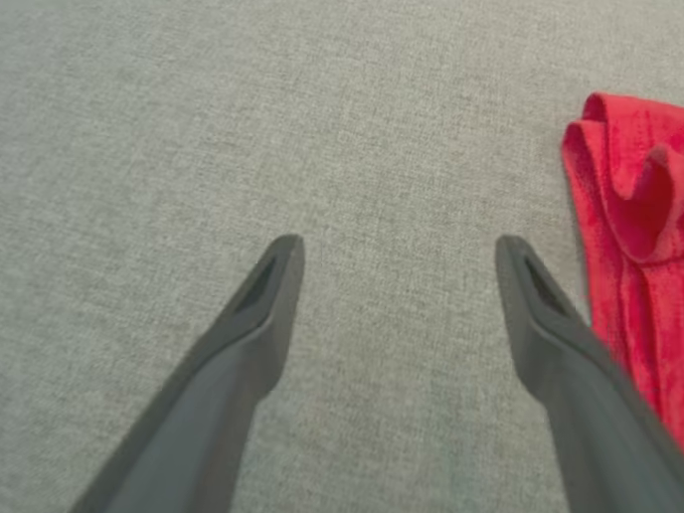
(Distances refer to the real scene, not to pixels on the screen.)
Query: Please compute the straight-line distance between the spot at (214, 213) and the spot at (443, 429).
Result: 9.5 cm
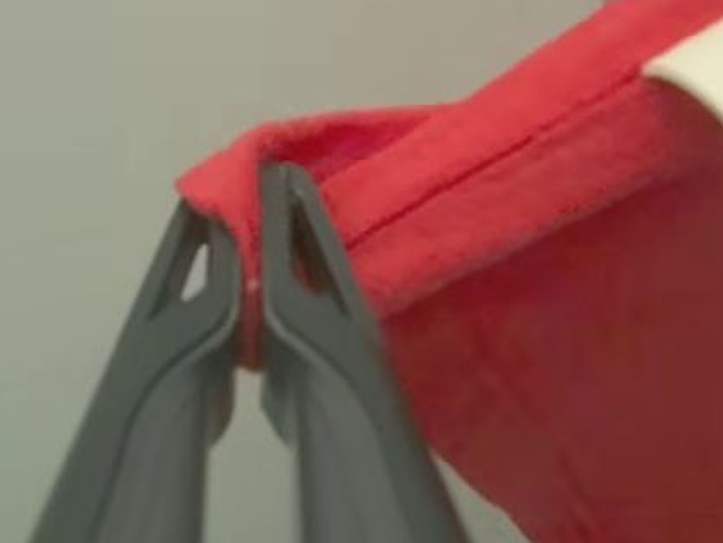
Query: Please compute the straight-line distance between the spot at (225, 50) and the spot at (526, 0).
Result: 13.8 cm
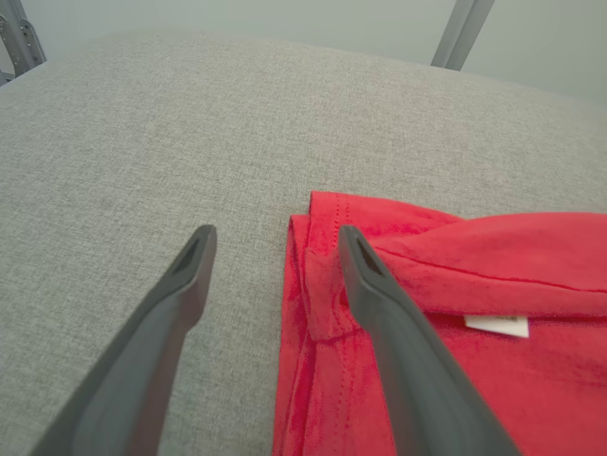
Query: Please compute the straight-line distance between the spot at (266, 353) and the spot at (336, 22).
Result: 69.1 cm
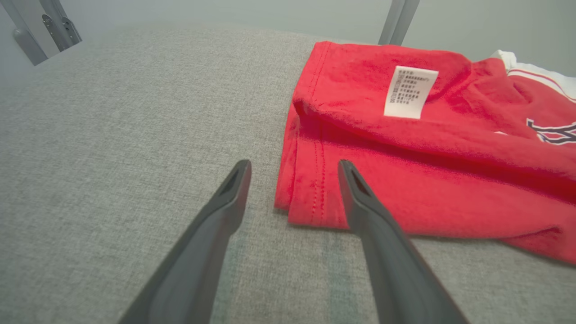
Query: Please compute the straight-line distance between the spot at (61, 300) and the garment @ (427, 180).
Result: 20.1 cm
